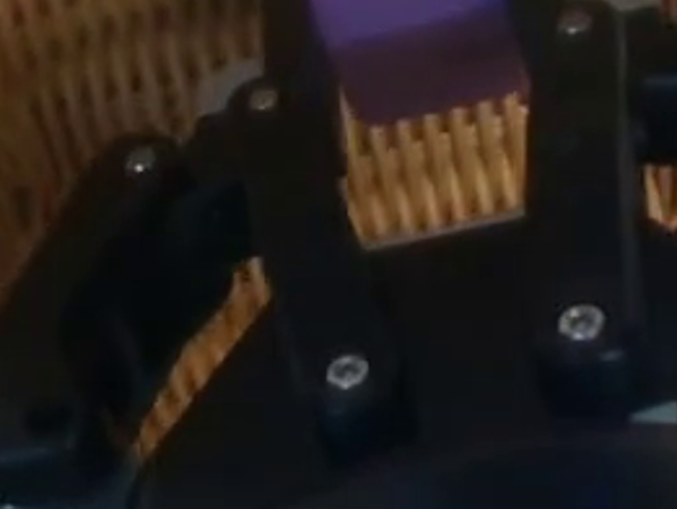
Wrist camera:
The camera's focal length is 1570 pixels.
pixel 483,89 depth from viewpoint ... 22.4 cm
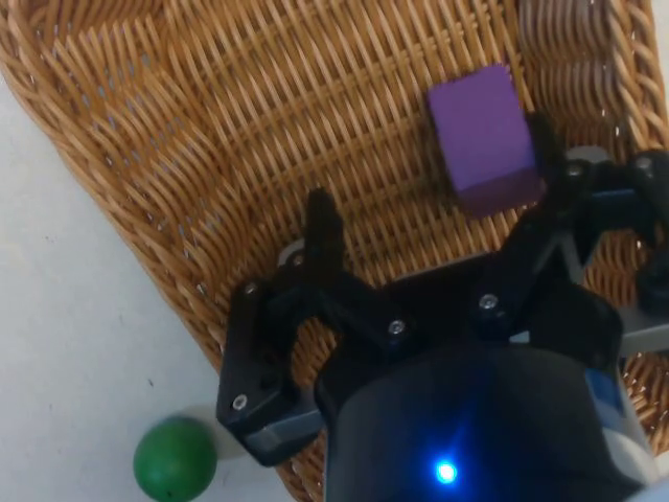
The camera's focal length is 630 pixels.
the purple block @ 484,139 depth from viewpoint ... 23.1 cm
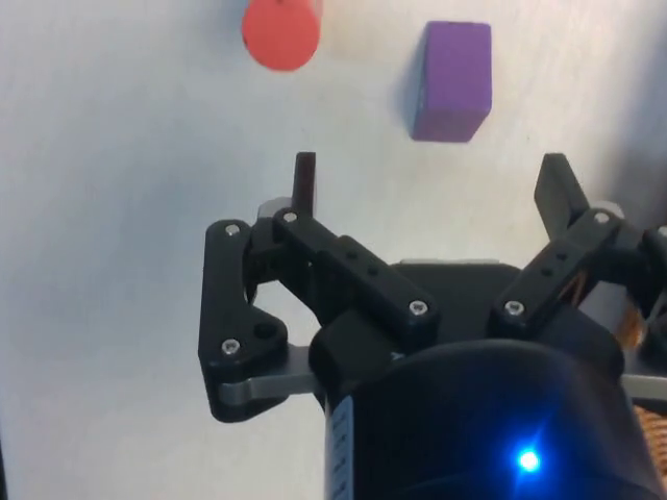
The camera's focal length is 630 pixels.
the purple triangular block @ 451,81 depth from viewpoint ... 28.0 cm
